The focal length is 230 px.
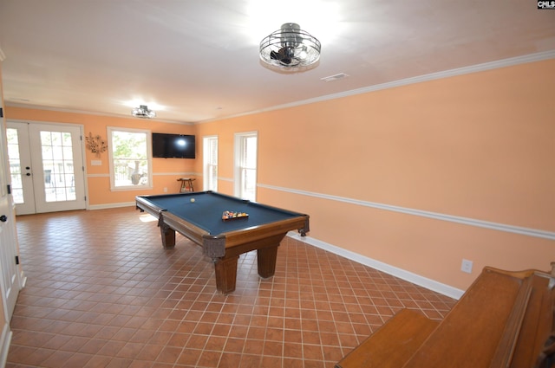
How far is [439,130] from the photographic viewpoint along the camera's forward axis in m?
2.53

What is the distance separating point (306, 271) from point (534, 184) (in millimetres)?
2453

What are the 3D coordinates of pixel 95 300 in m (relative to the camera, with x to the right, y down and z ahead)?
(-1.83, 1.18, 2.28)

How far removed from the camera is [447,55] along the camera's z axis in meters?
2.10

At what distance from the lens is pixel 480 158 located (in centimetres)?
229

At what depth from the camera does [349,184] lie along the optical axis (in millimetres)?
3398

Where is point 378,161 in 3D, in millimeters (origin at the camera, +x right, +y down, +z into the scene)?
(1364, -304, 3055)

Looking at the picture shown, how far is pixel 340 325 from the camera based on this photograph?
2.04 metres

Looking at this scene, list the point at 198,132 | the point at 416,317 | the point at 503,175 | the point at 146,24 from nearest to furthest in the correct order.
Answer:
1. the point at 416,317
2. the point at 146,24
3. the point at 503,175
4. the point at 198,132

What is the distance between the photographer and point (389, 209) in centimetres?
298

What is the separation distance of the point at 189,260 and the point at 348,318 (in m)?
2.23

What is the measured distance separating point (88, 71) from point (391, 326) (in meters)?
3.97

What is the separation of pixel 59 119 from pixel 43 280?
441 cm

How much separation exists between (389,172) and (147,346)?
122 inches

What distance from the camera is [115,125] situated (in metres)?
5.94

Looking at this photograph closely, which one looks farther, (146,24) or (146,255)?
(146,255)

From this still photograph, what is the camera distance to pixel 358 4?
1.45 meters

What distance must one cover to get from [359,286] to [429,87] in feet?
8.02

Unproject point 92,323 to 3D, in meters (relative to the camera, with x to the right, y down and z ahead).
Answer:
(-1.63, 1.23, 1.99)

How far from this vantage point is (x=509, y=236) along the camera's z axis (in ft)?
7.14

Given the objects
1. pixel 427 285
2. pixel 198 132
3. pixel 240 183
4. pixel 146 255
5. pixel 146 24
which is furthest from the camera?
pixel 198 132

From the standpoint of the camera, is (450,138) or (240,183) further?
(240,183)

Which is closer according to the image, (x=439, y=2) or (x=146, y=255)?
(x=439, y=2)
